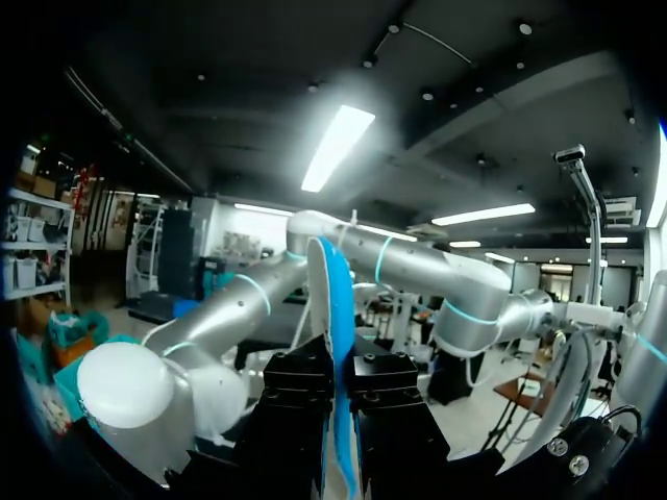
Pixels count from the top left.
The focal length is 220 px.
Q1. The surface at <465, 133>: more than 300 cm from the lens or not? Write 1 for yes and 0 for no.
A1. 0

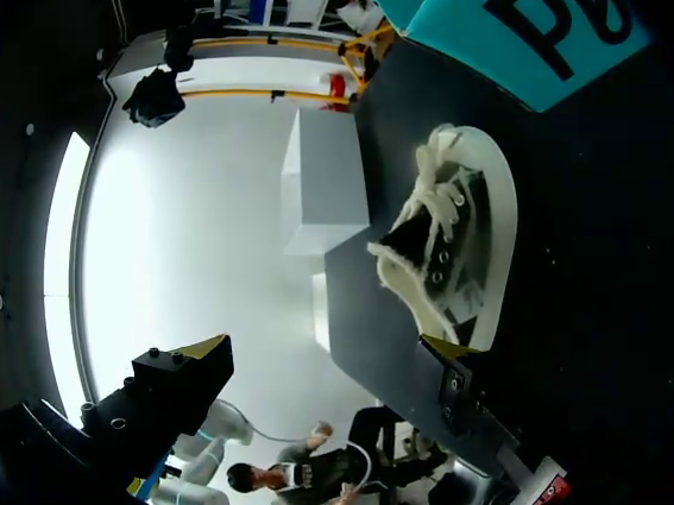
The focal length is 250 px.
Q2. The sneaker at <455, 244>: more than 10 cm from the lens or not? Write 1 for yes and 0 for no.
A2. 1

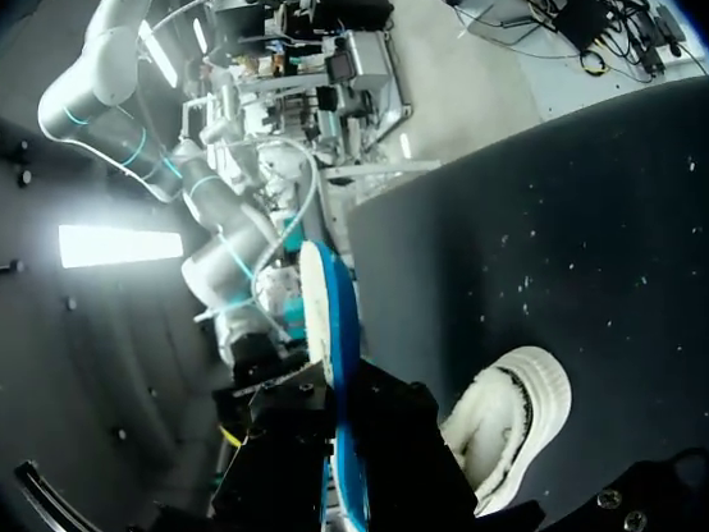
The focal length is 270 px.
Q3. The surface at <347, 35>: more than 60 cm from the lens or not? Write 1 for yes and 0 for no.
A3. 1

